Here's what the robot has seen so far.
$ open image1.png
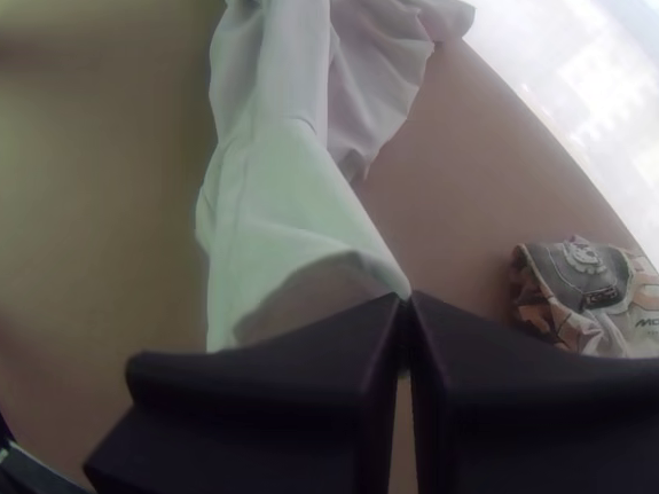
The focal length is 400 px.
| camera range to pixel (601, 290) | 339 millimetres |
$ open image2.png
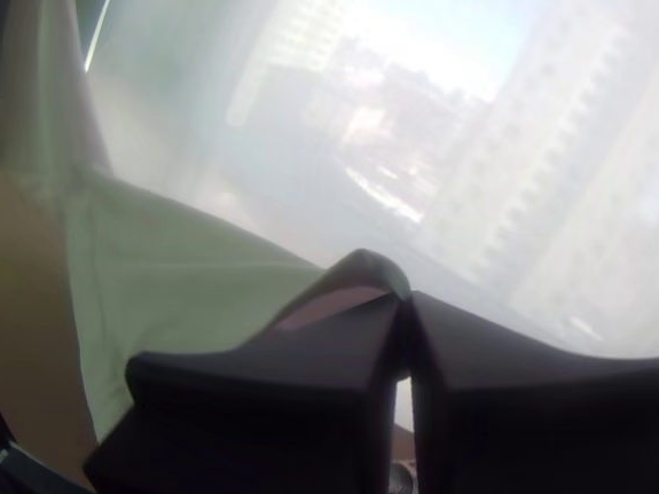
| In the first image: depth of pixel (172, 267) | 334 millimetres |
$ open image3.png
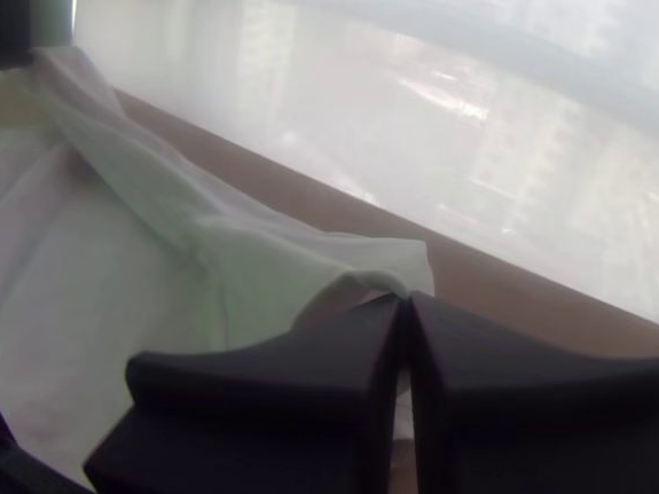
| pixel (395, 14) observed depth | 477 millimetres |
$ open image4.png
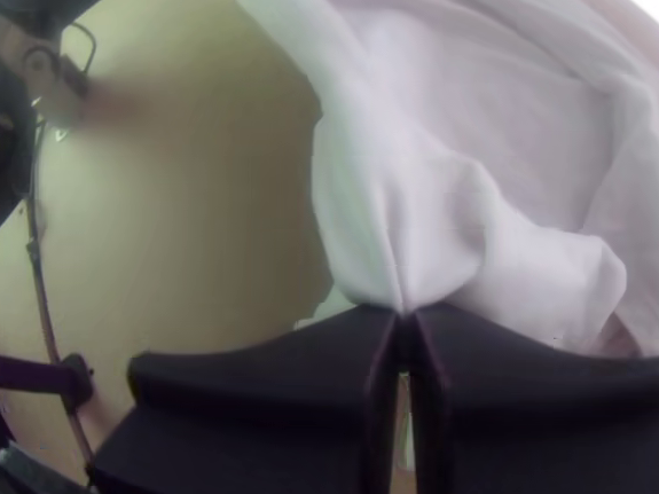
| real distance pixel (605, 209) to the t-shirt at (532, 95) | 129 millimetres |
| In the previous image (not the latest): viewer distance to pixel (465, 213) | 591 millimetres |
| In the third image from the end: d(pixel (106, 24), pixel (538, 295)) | 1493 millimetres |
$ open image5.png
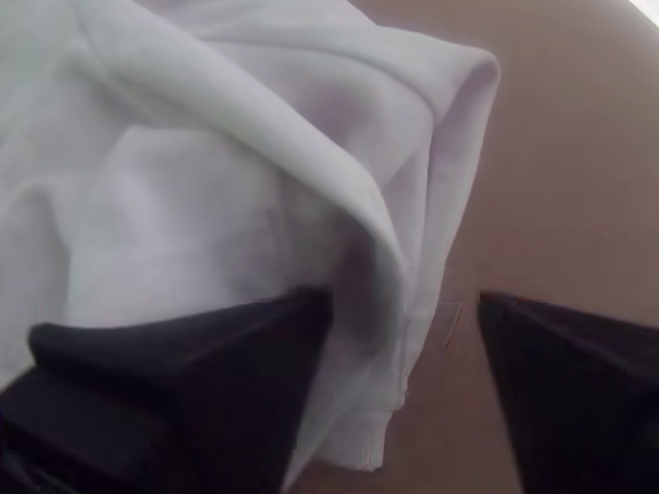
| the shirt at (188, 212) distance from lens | 112 millimetres |
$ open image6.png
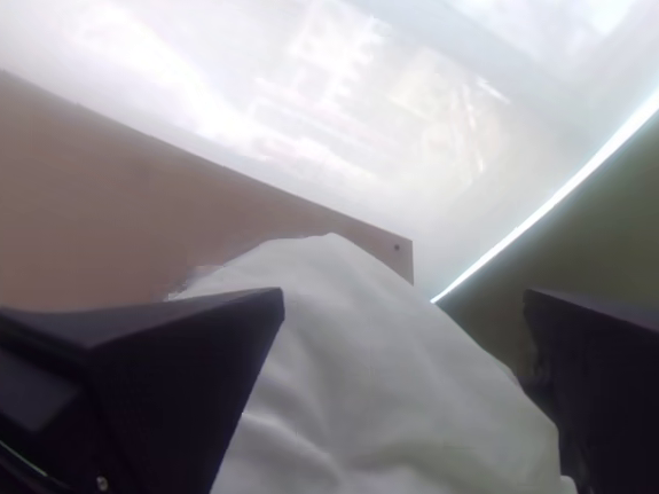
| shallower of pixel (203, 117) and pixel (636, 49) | pixel (636, 49) |
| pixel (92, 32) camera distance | 491 millimetres |
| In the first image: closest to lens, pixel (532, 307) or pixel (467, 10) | pixel (532, 307) |
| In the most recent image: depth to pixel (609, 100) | 453 millimetres |
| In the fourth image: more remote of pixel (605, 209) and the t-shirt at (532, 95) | the t-shirt at (532, 95) |
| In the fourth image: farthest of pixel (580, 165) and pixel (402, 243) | pixel (580, 165) |
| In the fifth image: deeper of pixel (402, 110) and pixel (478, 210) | pixel (478, 210) |
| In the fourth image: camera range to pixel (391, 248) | 102 millimetres |
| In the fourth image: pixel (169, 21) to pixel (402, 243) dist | 506 millimetres |
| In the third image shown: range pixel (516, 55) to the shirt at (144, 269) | 488 millimetres |
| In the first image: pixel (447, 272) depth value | 391 millimetres |
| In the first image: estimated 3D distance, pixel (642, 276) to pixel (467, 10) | 422 millimetres |
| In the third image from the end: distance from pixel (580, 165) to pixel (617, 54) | 116 millimetres |
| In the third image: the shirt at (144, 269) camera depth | 298 millimetres |
